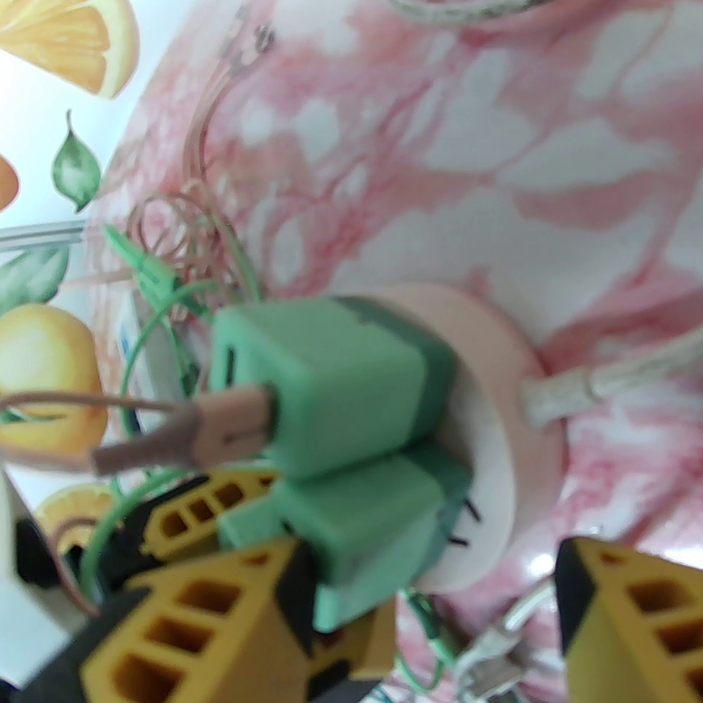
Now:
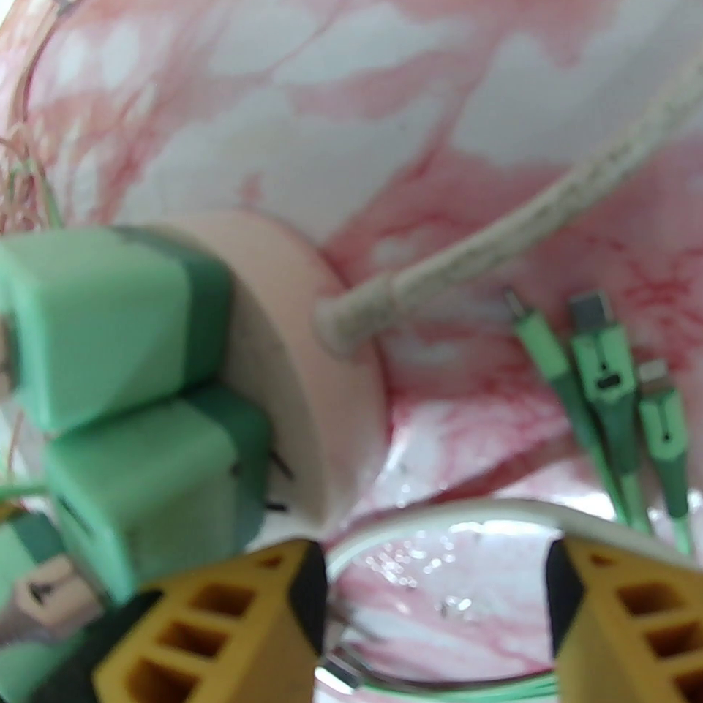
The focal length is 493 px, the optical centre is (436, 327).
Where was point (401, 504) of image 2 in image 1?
hidden
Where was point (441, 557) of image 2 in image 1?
hidden
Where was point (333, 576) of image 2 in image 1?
[520, 620]
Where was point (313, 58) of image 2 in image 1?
[535, 165]
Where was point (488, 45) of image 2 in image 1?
[693, 169]
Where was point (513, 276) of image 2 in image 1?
out of view
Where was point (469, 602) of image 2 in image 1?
hidden
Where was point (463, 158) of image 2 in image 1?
[675, 272]
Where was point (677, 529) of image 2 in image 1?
out of view
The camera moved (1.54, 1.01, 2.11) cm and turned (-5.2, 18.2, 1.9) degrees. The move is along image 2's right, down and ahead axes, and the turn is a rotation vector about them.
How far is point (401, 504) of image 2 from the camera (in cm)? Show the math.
Match in image 1: hidden, so can't triangulate
Depth by eye: about 12.6 cm
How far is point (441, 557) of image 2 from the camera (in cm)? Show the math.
Match in image 1: hidden, so can't triangulate
Depth by eye: about 12.7 cm
